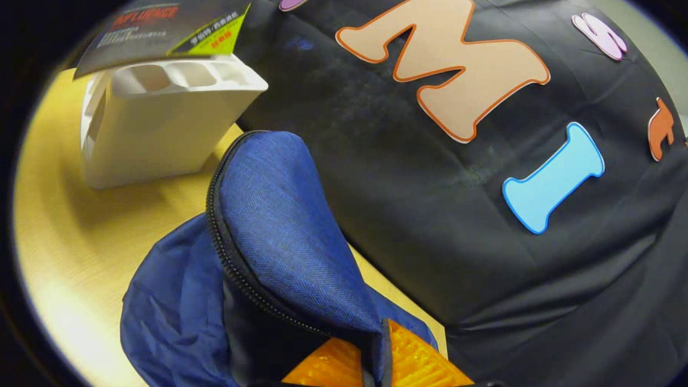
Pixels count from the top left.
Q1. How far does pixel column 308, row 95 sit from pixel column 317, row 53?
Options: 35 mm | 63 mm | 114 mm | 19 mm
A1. 114 mm

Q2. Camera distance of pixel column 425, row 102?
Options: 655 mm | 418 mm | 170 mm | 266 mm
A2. 418 mm

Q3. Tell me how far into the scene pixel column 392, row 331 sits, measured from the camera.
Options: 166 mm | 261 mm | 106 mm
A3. 106 mm

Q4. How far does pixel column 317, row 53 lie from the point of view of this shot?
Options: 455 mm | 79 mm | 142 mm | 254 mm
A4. 455 mm

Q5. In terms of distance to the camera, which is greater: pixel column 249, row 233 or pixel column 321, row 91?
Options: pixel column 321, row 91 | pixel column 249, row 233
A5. pixel column 321, row 91

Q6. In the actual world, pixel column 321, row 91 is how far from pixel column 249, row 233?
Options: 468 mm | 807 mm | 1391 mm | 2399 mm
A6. 468 mm

